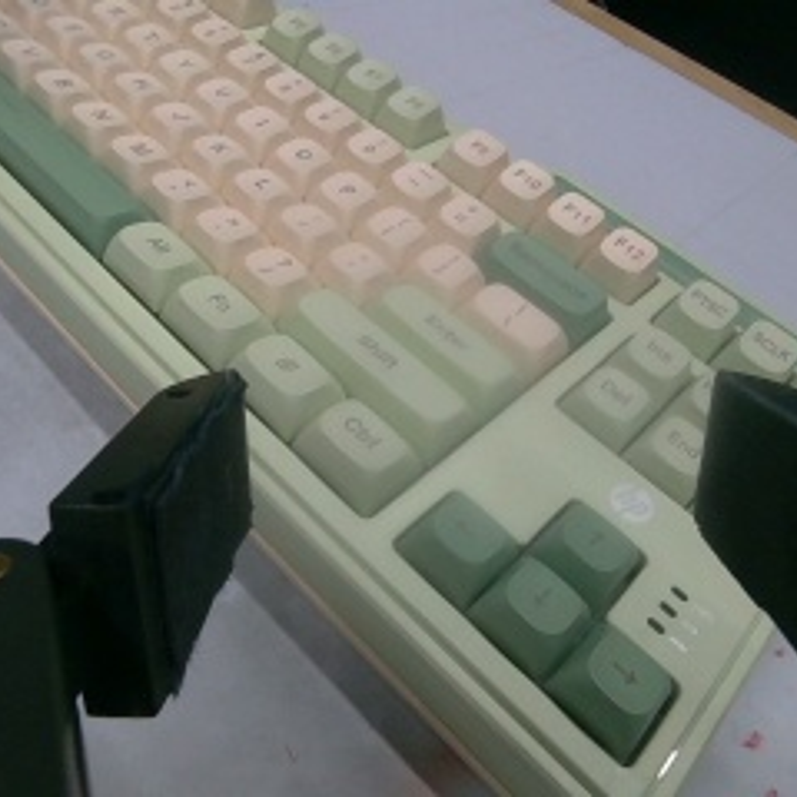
(1) Quick one: depth of the keyboard? In m, please. Round it.
Solution: 0.19 metres.
(2) Would the Ctrl key at (353, 446) go between two walls 0.048 metres apart? Reply YES or NO.
Solution: YES.
